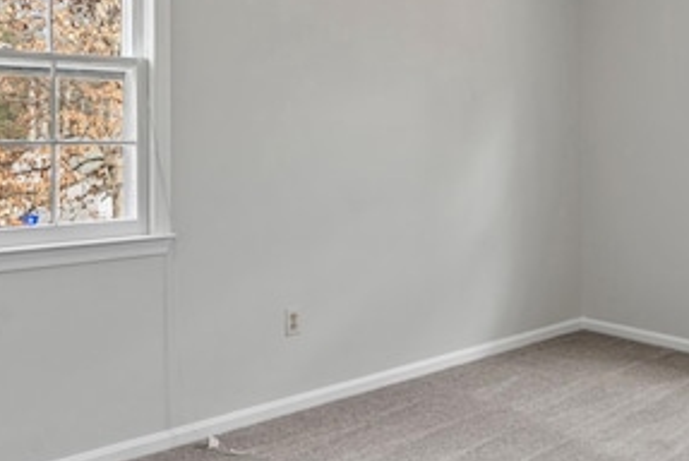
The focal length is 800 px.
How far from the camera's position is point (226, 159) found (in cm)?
347

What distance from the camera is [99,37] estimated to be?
3.22 metres

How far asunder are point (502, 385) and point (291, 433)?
43.3 inches

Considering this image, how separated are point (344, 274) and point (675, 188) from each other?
77.9 inches

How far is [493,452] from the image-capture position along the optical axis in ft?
10.5

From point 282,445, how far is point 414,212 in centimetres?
133

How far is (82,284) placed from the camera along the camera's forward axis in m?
3.19

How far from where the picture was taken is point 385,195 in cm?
401

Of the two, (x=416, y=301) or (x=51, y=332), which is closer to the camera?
(x=51, y=332)

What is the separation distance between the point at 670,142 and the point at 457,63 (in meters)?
1.34

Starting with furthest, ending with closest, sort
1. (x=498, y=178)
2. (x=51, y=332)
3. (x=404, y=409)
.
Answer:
(x=498, y=178) → (x=404, y=409) → (x=51, y=332)

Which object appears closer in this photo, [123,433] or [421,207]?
[123,433]

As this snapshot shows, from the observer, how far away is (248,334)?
142 inches

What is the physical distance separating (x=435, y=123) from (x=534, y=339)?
1.49 meters

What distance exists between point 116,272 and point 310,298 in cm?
90

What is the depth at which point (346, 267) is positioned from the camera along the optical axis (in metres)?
3.91

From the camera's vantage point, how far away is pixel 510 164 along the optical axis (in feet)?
14.9

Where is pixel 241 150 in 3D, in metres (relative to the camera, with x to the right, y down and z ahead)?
(-0.43, -0.35, 3.50)

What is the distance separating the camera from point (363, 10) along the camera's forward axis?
149 inches

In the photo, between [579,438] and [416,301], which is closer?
[579,438]

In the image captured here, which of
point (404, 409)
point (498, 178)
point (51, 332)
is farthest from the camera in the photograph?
point (498, 178)

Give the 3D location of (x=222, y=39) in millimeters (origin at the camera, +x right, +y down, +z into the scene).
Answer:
(-500, -803, 3384)

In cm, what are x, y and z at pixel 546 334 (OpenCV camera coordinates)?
(123, 63, 480)
